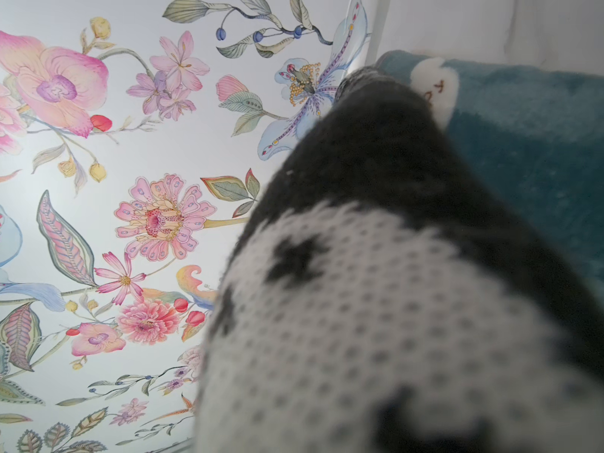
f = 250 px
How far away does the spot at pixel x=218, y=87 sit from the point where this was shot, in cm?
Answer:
About 32.0 cm.
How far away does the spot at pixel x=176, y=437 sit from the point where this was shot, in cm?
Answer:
About 71.2 cm.
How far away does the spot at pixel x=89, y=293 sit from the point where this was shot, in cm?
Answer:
About 38.1 cm.
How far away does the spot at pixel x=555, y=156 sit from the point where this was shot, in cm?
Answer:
About 14.1 cm.
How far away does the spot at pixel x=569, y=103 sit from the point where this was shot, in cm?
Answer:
About 13.9 cm.
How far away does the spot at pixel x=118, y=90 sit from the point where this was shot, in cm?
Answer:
About 27.1 cm.
